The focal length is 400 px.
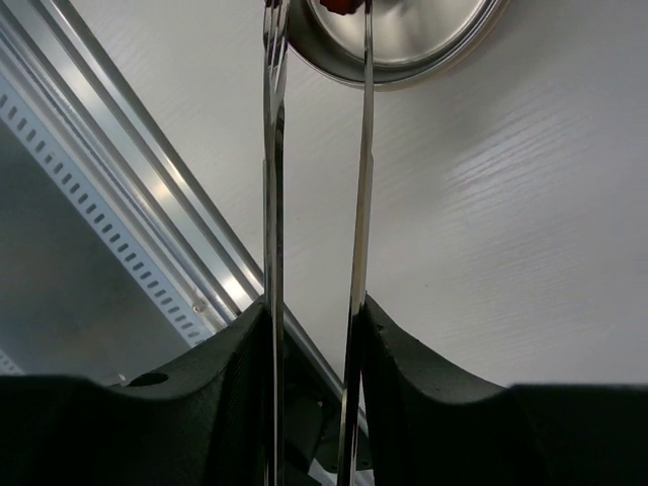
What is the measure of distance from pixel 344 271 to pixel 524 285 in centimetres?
12.4

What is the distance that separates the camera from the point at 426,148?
0.239 metres

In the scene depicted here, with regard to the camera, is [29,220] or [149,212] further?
[29,220]

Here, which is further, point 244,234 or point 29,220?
point 29,220

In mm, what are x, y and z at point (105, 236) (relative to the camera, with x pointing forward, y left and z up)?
(374, 207, 10)

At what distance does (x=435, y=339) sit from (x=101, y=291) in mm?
348

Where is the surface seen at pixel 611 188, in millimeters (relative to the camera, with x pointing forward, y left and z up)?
(216, -158, 32)

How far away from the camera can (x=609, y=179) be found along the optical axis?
0.214m

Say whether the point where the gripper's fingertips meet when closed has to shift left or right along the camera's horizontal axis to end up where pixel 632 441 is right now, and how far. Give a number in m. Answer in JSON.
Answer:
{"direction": "right", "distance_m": 0.028}

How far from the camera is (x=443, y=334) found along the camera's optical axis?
30.0 centimetres

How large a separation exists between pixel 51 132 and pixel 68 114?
0.030 m

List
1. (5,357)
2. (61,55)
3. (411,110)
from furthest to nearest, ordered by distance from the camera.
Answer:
(5,357) > (61,55) > (411,110)

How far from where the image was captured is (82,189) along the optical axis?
0.354 m

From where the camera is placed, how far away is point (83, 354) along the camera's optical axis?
1.670 ft

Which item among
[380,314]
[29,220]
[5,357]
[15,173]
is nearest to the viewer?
[380,314]

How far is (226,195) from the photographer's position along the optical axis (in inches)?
12.05

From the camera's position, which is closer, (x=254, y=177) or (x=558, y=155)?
(x=558, y=155)

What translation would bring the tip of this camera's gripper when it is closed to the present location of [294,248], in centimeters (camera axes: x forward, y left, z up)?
(16.0, 1.9, 1.8)

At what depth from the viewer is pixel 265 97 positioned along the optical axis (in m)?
0.257

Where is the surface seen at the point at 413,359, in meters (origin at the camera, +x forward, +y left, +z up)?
(0.086, -0.020, -0.025)

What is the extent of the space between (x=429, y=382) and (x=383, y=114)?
197mm

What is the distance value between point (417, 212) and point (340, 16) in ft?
0.405

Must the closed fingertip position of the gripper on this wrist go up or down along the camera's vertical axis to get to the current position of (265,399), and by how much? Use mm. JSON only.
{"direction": "down", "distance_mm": 24}

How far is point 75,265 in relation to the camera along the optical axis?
0.418 metres

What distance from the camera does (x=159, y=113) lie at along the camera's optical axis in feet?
0.954

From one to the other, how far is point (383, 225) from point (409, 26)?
121mm

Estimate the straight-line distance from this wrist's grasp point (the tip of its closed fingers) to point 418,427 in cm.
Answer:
9.6
